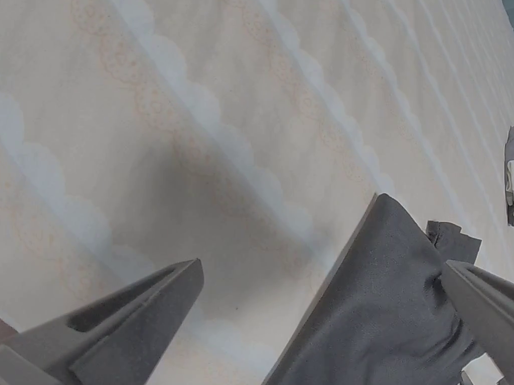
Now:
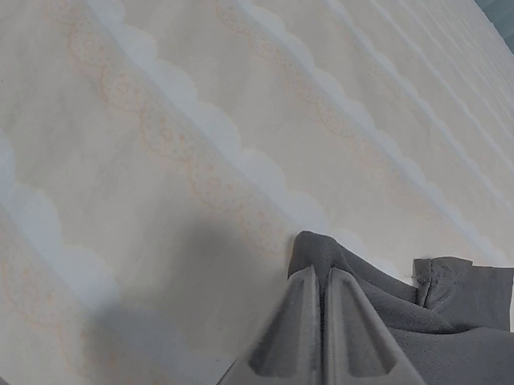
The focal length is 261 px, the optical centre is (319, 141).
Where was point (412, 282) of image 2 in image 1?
[426, 233]
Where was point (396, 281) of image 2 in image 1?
[420, 230]
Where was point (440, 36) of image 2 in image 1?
[469, 53]
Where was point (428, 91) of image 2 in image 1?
[454, 105]
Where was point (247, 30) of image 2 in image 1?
[365, 58]
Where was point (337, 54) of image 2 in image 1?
[409, 77]
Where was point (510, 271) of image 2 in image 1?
[479, 242]
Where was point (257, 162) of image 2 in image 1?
[369, 153]
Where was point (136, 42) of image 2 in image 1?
[310, 64]
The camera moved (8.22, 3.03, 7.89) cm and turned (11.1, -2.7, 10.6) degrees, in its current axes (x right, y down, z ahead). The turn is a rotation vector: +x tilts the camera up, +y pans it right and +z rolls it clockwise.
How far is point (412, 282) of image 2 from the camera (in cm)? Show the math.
Same point in image 1: (426, 233)
Lens distortion: too large to triangulate
Depth ≈ 14.1 cm
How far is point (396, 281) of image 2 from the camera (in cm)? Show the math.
Same point in image 1: (420, 230)
Lens distortion: too large to triangulate
Depth ≈ 13.1 cm
